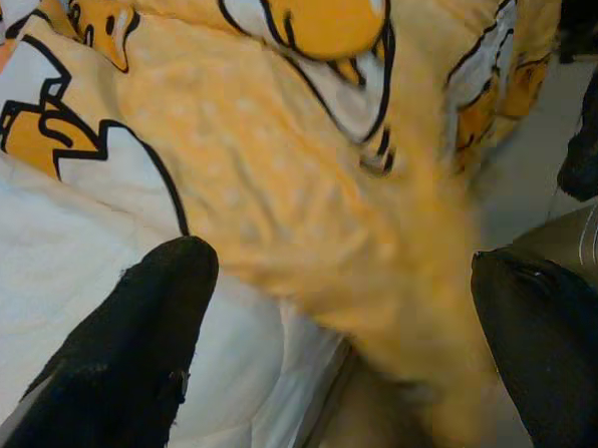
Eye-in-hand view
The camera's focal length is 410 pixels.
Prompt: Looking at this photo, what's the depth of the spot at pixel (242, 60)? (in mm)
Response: roughly 327 millimeters

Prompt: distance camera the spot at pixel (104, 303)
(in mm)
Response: roughly 73 millimeters

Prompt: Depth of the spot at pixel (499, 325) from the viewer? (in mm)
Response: roughly 88 millimeters

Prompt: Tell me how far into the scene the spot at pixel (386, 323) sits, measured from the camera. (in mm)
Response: roughly 330 millimeters

